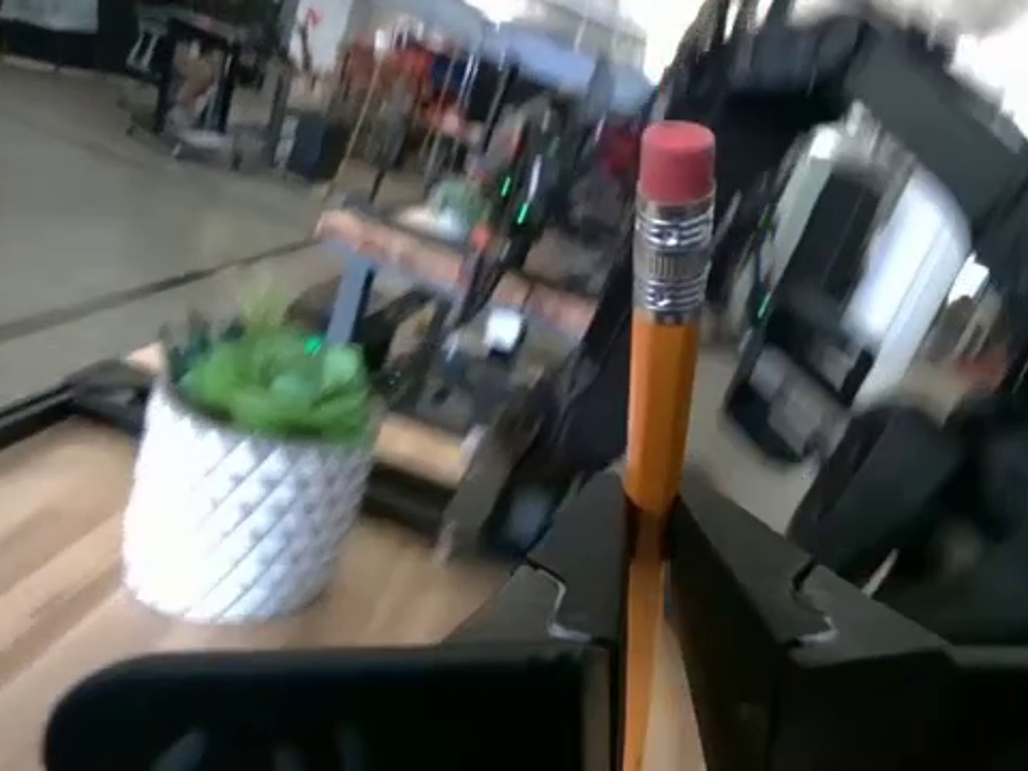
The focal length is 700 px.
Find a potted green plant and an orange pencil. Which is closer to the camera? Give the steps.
Potted green plant: pixel (264, 410), depth ≈ 37.6 cm
Orange pencil: pixel (677, 142), depth ≈ 7.6 cm
Depths: 7.6 < 37.6
Closer to the camera: orange pencil
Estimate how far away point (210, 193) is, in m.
4.499
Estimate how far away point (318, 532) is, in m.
0.422
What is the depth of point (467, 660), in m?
0.035
